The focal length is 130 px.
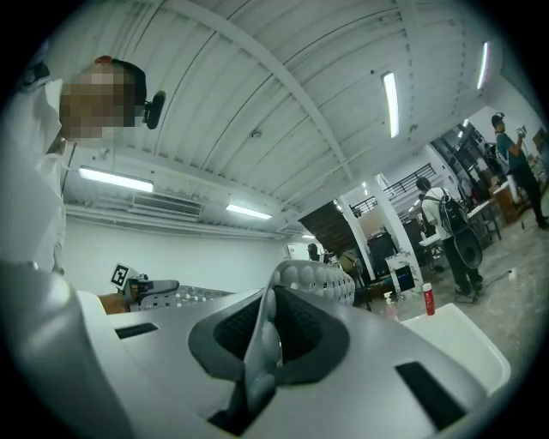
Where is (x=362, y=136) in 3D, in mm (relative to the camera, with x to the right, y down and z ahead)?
(1584, -1572, 1807)

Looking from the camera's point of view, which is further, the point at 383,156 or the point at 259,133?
the point at 383,156

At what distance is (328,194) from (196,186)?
3.134 metres

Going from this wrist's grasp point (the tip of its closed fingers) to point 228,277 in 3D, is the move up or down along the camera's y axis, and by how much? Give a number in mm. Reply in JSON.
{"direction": "down", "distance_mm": 1329}

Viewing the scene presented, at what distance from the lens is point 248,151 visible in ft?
5.750

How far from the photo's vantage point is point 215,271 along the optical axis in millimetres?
2926

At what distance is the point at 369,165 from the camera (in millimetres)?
2565

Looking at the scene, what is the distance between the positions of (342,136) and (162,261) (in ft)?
13.745

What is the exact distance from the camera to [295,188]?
2.884 meters

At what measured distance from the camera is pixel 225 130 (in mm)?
1375

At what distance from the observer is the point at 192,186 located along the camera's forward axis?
2.030 metres

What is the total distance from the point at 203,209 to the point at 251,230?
1.576 m

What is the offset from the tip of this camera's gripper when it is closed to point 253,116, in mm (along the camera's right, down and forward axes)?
(-248, -1362, 1189)

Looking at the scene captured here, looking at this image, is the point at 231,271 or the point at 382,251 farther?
the point at 231,271

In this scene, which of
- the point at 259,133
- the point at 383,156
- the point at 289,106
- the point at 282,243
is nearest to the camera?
the point at 289,106

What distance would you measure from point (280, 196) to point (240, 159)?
141.9 centimetres

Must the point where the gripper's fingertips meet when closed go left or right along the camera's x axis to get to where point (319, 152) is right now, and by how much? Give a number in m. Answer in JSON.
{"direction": "right", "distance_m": 0.800}

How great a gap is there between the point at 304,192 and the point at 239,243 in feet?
7.829

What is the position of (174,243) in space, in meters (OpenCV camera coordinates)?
(-2.275, 0.459, 2.503)

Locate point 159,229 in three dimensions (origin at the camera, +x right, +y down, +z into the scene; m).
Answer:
(-2.484, 0.121, 2.266)

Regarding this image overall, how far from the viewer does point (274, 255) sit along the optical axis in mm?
4658

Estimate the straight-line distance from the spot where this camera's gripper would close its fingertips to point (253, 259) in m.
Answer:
4.019

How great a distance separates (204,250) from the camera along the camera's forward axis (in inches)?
116.50

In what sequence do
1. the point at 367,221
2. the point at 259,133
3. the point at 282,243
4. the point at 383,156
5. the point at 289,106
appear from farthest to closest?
1. the point at 282,243
2. the point at 367,221
3. the point at 383,156
4. the point at 259,133
5. the point at 289,106

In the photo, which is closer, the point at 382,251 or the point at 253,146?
the point at 253,146

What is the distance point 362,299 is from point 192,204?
4157 mm

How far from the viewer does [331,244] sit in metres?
4.394
